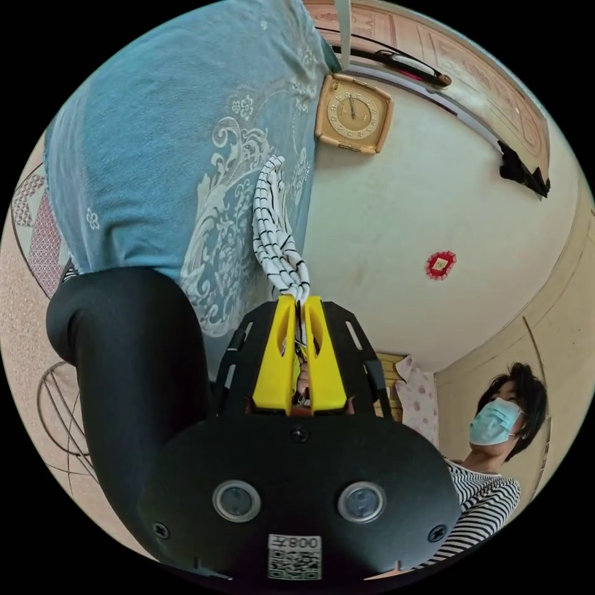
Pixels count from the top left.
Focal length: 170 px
Input: Estimate, in the real 3D scene, the distance from the point at (402, 341) to the point at (367, 190). I need it in meters. A rough figure will do. Tell me briefly.
Output: 2.66 m or so.
Input: For the point at (161, 248) and the point at (367, 190), which is farther from the camera? Answer in a sentence.
Output: The point at (367, 190) is the farther one.
Input: Of the point at (402, 341) and the point at (290, 201), which has the smaller depth? Answer in a sentence.
Output: The point at (290, 201) is closer to the camera.
Input: Which sits closer to the camera, the point at (193, 237) or the point at (306, 240), in this frame? Tell me briefly.
Output: The point at (193, 237).
